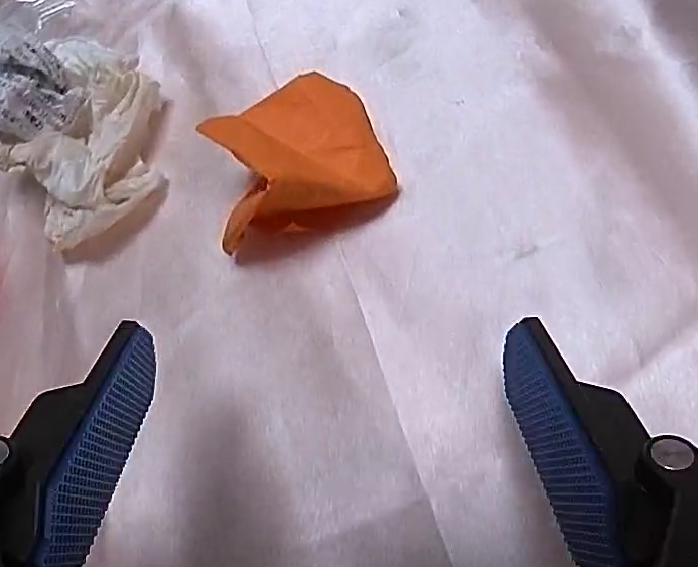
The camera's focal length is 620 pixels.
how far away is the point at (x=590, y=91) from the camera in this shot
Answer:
162 millimetres
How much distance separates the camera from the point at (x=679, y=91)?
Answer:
151 millimetres
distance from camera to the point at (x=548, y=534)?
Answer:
122 millimetres
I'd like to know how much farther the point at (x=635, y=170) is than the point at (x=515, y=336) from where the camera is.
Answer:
29 millimetres
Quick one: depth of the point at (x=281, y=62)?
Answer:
197 millimetres
